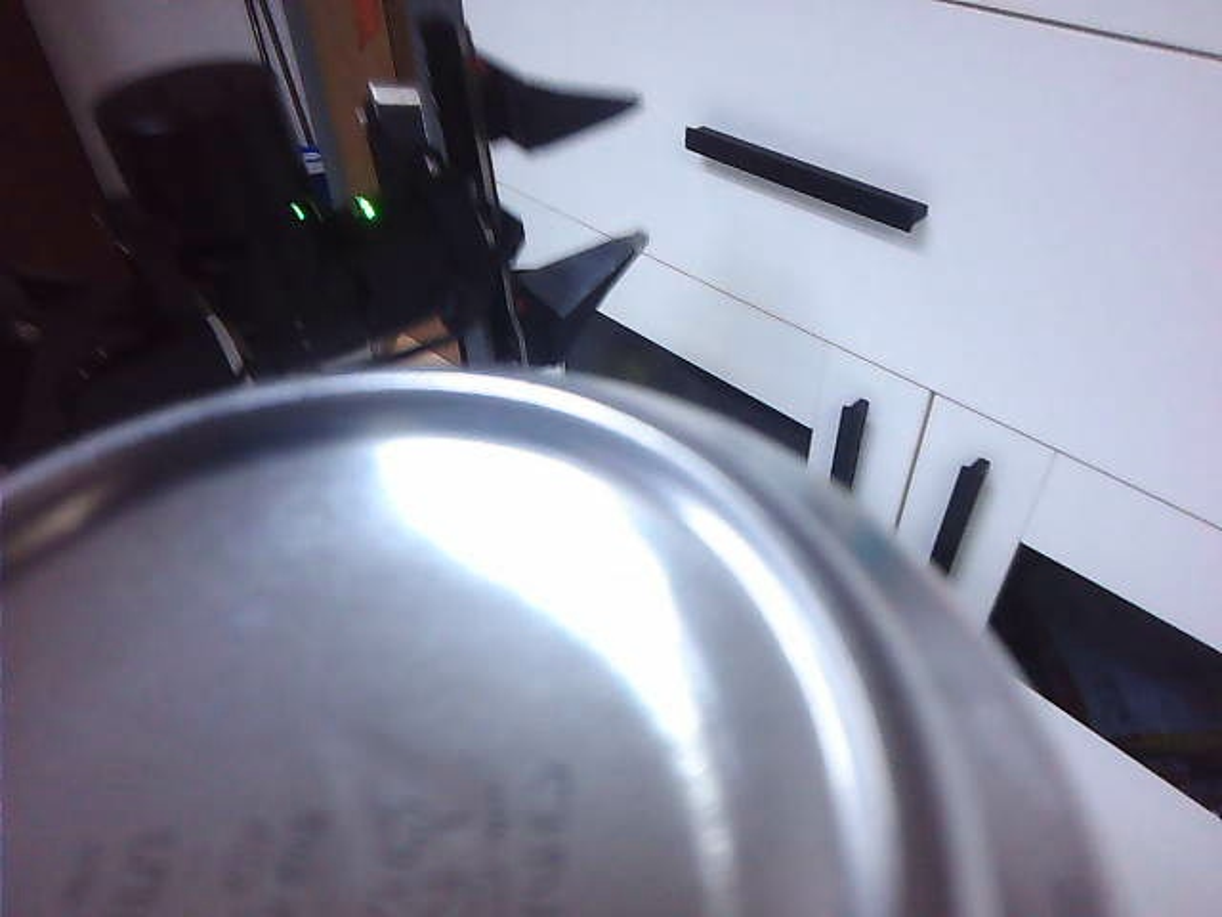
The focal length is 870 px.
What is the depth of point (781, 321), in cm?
54.0
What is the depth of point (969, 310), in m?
0.440
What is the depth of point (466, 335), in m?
0.392
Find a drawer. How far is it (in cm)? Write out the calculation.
Location: (961, 438)
Edges: (909, 490), (1020, 536)
Apparent span = sqrt((1020 - 909)^2 + (536 - 490)^2) = 120 px
Real span: about 6.7 cm
Distance from the camera = focal length * real span / apparent span = 870 * 6.7 / 120 = 48.6 cm
